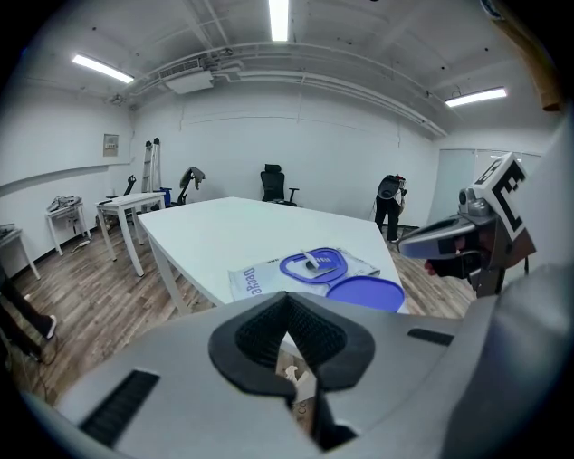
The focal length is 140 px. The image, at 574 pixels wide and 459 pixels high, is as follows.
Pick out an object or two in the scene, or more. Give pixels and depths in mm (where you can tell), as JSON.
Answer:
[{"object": "person", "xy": [390, 201]}, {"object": "pack", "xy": [305, 268], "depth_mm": 192}]

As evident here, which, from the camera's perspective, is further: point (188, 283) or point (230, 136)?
point (230, 136)

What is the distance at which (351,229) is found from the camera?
1.547 ft

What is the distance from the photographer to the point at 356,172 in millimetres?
2710

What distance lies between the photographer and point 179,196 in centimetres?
203.0

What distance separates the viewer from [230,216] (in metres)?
0.48

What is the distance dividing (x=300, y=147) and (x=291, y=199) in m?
1.11

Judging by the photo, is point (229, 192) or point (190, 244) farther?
point (229, 192)

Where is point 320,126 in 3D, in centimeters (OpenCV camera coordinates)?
(70.8, -213.2, 236.9)

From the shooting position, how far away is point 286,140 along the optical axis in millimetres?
2468

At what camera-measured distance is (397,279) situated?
0.21 metres

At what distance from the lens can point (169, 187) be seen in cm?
263.1

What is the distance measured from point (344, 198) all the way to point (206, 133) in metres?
3.38

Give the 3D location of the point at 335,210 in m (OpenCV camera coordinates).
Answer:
(1.117, -0.438, 3.029)

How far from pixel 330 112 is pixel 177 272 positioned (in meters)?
3.71

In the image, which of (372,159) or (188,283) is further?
(372,159)

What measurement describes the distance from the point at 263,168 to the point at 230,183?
0.79m

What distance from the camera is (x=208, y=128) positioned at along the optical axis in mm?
2264
